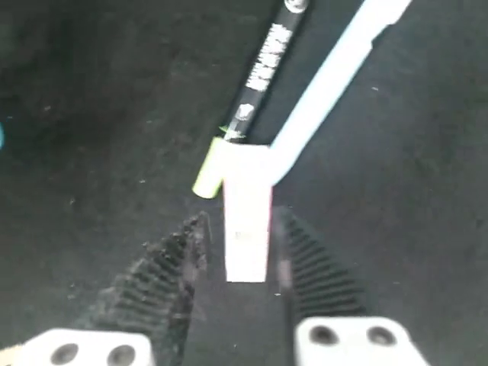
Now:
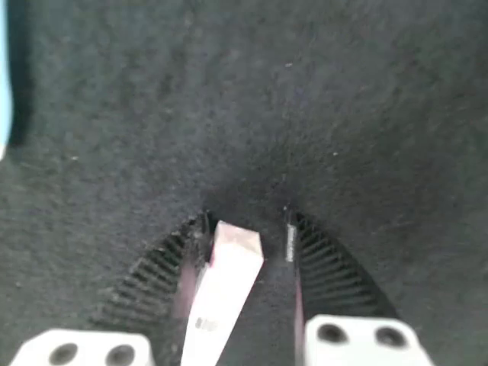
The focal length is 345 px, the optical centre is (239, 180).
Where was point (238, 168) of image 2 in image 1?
[380, 242]
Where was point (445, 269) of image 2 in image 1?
[460, 340]
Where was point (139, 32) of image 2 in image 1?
[371, 149]
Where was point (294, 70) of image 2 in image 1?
[438, 197]
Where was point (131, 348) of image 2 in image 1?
on the gripper
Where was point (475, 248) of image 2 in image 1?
[479, 329]
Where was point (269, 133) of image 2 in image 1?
[408, 227]
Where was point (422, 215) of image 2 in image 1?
[463, 301]
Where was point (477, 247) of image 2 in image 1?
[481, 329]
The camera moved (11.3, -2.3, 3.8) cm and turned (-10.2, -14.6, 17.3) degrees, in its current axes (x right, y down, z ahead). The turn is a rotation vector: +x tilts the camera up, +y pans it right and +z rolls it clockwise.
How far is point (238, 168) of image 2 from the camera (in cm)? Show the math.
Match in image 1: (380, 242)
Lens distortion: small
Corrected for the turn = (380, 242) rotated by (10.2, 14.6, -17.3) degrees = (500, 119)
Parallax in x = 500 − 238 = 262 px
Pixels from centre = 500 − 239 = 261 px
Depth = (focal length × move right − pixels from centre × move ahead) / parallax = (345 × 11.3 − 261 × 3.8) / 262 = (3898.5 − 991.8) / 262 = 2906.7 / 262 = 11.1 cm
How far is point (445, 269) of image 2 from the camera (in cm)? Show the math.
Match in image 1: (460, 340)
Lens distortion: small
Corrected for the turn = (460, 340) rotated by (10.2, 14.6, -17.3) degrees = (633, 201)
Parallax in x = 633 − 445 = 188 px
Pixels from centre = 633 − 239 = 394 px
Depth = (focal length × move right − pixels from centre × move ahead) / parallax = (345 × 11.3 − 394 × 3.8) / 188 = (3898.5 − 1497.2) / 188 = 2401.3 / 188 = 12.8 cm
